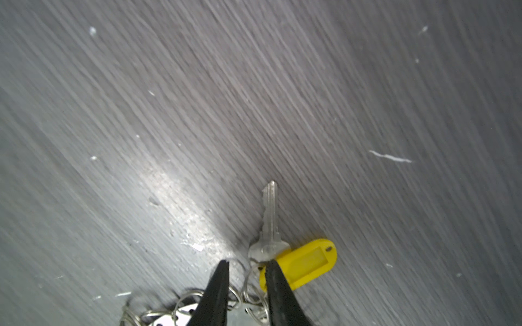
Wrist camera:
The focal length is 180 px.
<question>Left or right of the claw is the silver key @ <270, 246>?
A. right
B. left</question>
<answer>A</answer>
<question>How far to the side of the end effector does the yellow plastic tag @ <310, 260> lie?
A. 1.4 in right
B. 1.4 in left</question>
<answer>A</answer>
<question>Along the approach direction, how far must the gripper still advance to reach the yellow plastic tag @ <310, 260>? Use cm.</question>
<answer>0.8 cm.</answer>
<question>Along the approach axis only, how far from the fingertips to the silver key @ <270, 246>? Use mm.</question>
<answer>13 mm.</answer>
